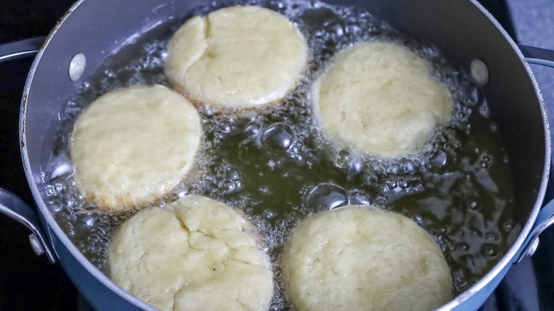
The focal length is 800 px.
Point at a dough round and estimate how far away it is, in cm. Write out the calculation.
Location: (236, 57)
Endpoints: (165, 62), (306, 51)
Apparent span = sqrt((306 - 165)**2 + (62 - 51)**2) = 141 px
Actual span ~ 7.7 cm
Distance = focal length * actual span / apparent span = 800 * 7.7 / 141 = 43.7 cm
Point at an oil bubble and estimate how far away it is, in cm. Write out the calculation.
Location: (278, 137)
Endpoints: (261, 142), (294, 132)
Apparent span = sqrt((294 - 261)**2 + (142 - 132)**2) = 34 px
Actual span ~ 1.8 cm
Distance = focal length * actual span / apparent span = 800 * 1.8 / 34 = 42.4 cm
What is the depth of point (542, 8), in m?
0.459
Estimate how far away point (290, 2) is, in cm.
48.1
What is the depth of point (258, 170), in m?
0.414
